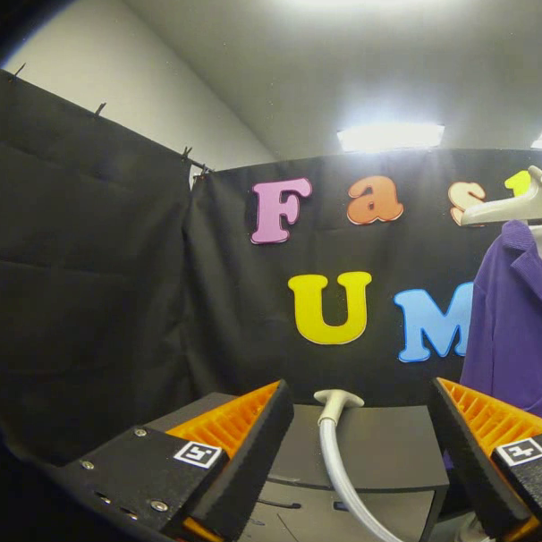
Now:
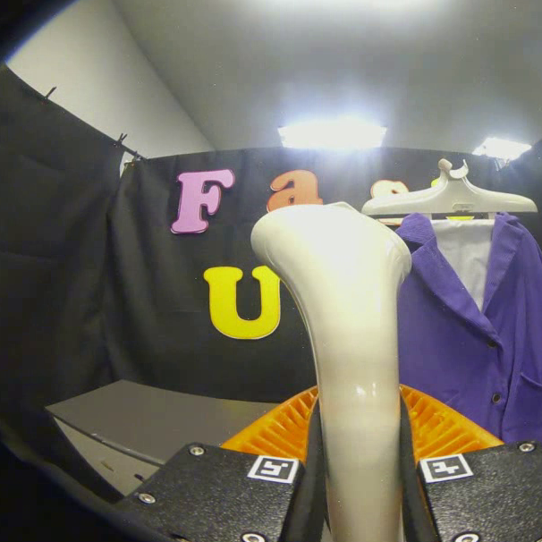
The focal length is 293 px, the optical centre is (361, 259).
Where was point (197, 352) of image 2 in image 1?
[282, 359]
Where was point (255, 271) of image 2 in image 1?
[340, 278]
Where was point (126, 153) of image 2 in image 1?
[193, 166]
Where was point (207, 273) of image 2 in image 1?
[291, 281]
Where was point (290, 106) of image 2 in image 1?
[349, 113]
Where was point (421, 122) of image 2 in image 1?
[483, 121]
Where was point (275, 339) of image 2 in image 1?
[362, 343]
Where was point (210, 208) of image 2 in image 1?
[290, 218]
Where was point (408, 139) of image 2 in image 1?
[474, 140]
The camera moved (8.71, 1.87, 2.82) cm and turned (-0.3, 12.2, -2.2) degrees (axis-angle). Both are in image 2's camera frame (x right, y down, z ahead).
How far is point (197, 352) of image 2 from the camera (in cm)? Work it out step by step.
Same point in image 1: (282, 359)
Lens distortion: too large to triangulate
Depth ≈ 90.3 cm
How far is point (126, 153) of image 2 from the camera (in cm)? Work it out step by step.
Same point in image 1: (193, 166)
Lens distortion: too large to triangulate
Depth ≈ 99.9 cm
